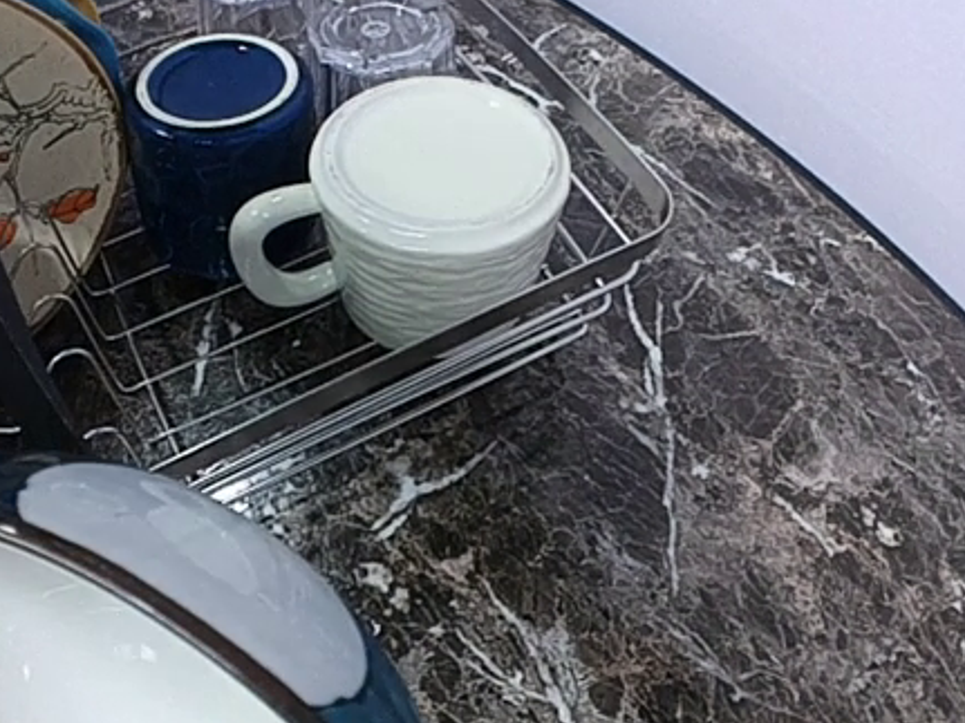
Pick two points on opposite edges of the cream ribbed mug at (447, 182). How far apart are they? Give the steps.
Physical size ~ 11.0 cm
Opposite edges: (341, 294), (525, 101)
Size in pixels = sqrt((525 - 341)**2 + (294 - 101)**2) = 267 px
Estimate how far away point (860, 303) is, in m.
0.403
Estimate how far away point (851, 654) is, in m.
0.317
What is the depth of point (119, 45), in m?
0.467
